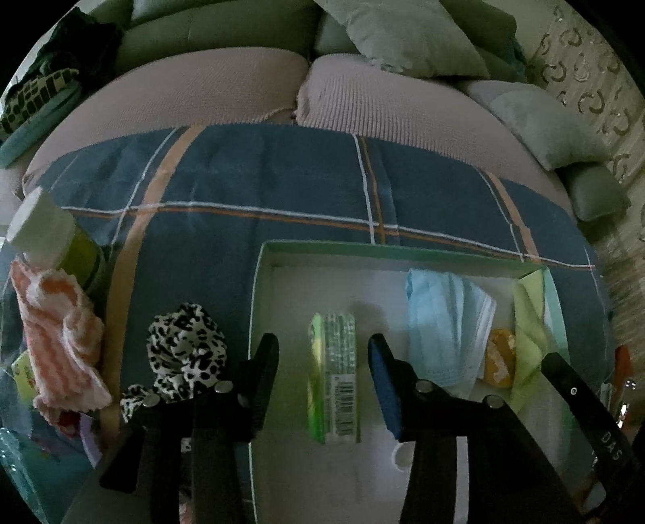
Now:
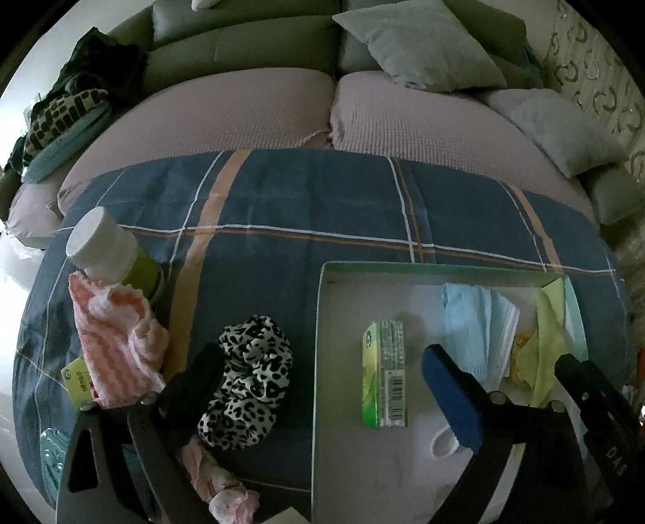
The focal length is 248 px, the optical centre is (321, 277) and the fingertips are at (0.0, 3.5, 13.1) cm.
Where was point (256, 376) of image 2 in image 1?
[184, 375]
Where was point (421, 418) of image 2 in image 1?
[379, 429]
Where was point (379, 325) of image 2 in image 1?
[325, 318]
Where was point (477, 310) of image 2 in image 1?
[446, 301]
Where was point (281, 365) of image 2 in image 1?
[211, 362]
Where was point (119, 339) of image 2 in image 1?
[59, 331]
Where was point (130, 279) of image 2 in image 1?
[65, 264]
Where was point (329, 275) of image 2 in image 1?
[273, 257]
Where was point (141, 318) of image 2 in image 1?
[73, 307]
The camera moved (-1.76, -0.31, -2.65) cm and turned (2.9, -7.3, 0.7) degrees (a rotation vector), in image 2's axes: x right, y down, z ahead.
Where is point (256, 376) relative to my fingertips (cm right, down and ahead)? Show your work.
Match in image 1: (184, 375)
Lens distortion: too large to triangulate
Depth by eye: about 14.6 cm
Right of the camera: about -4.2 cm
Down from the camera: about 6.3 cm
From the fingertips = (right, down, depth) - fingertips = (-4.2, 6.3, 14.6) - (0.0, 3.5, 13.1) = (-4.2, 2.8, 1.5) cm
Between the fingers? no
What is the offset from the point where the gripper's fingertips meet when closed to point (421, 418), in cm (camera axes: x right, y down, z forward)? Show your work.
Match in image 1: (379, 429)
Lens distortion: too large to triangulate
Depth by eye: about 15.3 cm
Right of the camera: about 7.5 cm
Down from the camera: about 10.6 cm
From the fingertips = (right, down, depth) - fingertips = (7.5, 10.6, 15.3) - (0.0, 3.5, 13.1) = (7.5, 7.1, 2.2) cm
Between the fingers? no
